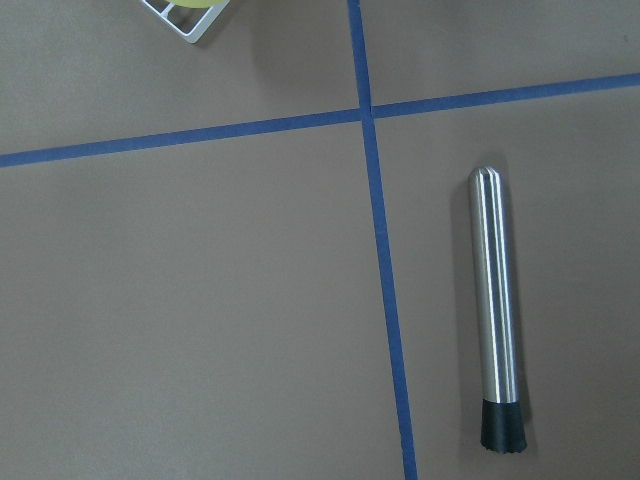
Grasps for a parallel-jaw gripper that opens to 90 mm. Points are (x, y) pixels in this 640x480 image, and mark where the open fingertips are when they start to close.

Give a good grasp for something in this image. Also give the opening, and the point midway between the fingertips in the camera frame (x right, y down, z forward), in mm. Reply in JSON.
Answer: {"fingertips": [[461, 308], [523, 305]], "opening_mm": 47, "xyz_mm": [131, 49, 355]}

